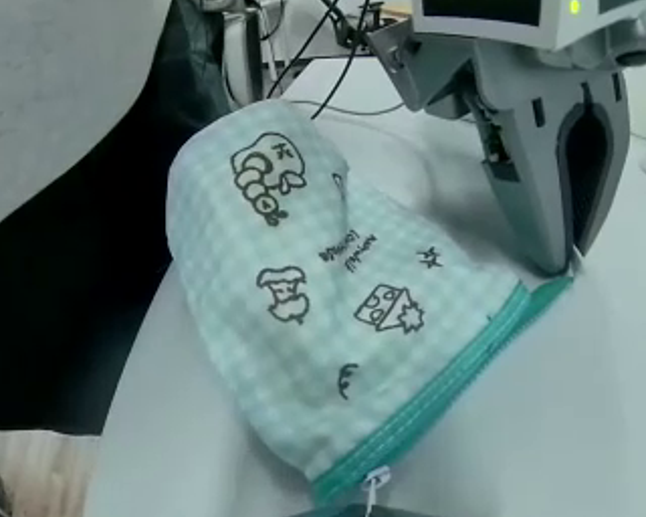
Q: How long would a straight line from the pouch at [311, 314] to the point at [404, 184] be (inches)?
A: 6.4 inches
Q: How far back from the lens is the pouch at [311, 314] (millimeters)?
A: 113 millimeters
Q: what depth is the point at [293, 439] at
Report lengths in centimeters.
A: 9.5 centimeters
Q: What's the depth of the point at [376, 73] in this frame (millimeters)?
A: 451 millimeters
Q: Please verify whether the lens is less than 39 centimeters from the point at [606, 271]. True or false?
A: true
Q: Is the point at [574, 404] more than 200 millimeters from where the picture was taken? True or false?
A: false
